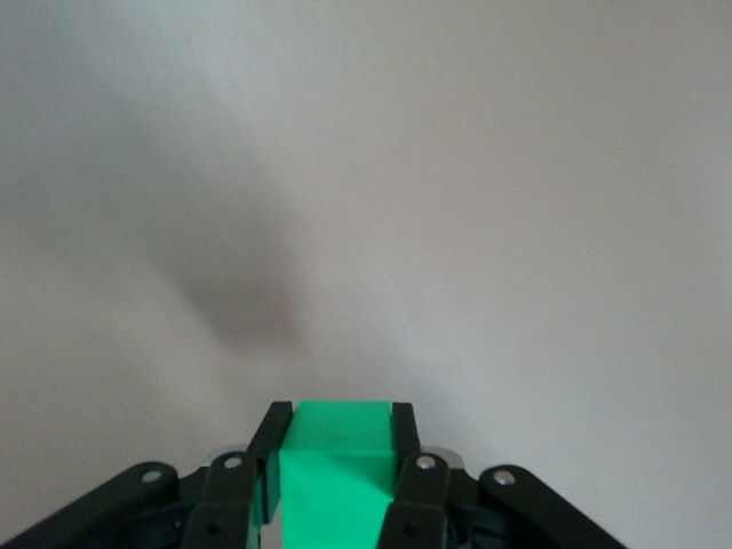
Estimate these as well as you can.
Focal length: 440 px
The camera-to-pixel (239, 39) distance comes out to 21.2 centimeters.
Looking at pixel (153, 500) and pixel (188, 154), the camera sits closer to pixel (153, 500).
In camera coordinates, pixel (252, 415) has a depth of 23.5 centimeters.
